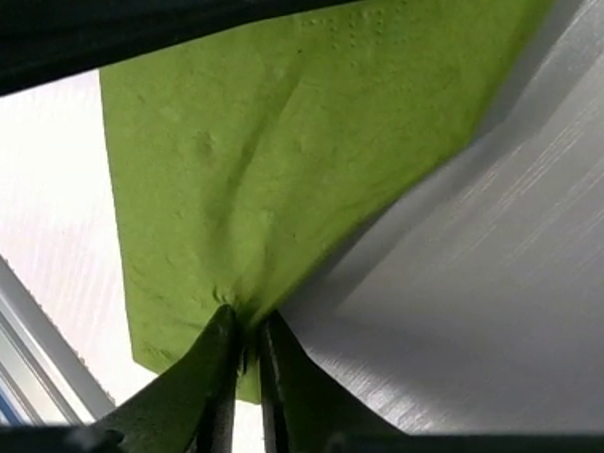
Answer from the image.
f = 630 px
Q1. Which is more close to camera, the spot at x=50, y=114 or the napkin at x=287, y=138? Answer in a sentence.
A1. Depth-wise, of the spot at x=50, y=114 and the napkin at x=287, y=138, the nearer is the napkin at x=287, y=138.

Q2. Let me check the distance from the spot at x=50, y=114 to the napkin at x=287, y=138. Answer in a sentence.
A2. As the crow flies, the spot at x=50, y=114 to the napkin at x=287, y=138 is 9.5 centimetres.

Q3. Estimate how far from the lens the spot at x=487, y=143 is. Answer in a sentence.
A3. From the lens, the spot at x=487, y=143 is about 10.6 centimetres away.

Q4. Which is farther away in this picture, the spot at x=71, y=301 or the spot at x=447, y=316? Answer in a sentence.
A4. Comparing the spot at x=71, y=301 with the spot at x=447, y=316, the object at greater depth is the spot at x=71, y=301.

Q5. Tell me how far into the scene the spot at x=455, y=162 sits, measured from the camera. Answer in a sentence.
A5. The estimated depth of the spot at x=455, y=162 from the camera is 11.0 centimetres.

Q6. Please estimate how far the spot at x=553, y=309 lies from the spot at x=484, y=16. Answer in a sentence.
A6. Measured in 3D, the distance from the spot at x=553, y=309 to the spot at x=484, y=16 is 4.9 centimetres.

